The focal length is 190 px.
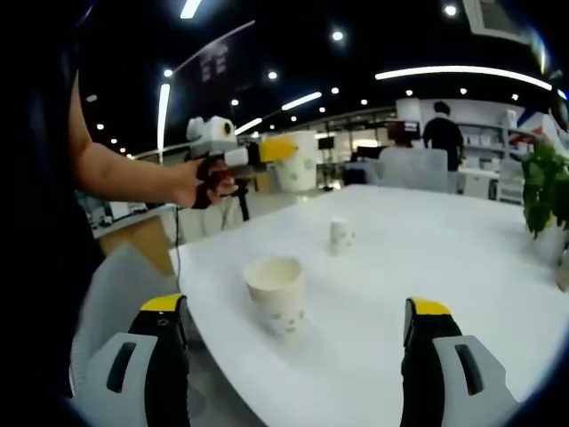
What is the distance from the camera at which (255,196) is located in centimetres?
568.8

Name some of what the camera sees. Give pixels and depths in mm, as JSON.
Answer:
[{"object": "desk", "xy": [427, 259], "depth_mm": 339}]

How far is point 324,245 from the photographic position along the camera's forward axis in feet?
1.608

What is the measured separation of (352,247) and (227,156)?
36.2 cm

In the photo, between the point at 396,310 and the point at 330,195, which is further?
the point at 330,195

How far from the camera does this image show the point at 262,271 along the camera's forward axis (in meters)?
0.227

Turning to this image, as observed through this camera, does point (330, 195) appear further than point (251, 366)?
Yes

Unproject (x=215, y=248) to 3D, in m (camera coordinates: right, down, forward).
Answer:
(-0.247, 0.103, 0.551)

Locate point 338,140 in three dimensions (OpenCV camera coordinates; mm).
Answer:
(1353, -2293, 5340)

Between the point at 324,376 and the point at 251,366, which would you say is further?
the point at 251,366

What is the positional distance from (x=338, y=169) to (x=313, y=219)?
511.3 centimetres

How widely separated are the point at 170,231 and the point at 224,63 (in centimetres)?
205.6

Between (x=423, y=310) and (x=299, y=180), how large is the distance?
0.708 ft

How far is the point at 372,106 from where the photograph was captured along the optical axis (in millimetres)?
4534

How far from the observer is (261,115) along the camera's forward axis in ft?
16.553

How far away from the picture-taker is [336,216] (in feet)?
2.307

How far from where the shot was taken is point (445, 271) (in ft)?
0.917

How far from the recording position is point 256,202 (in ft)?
15.914
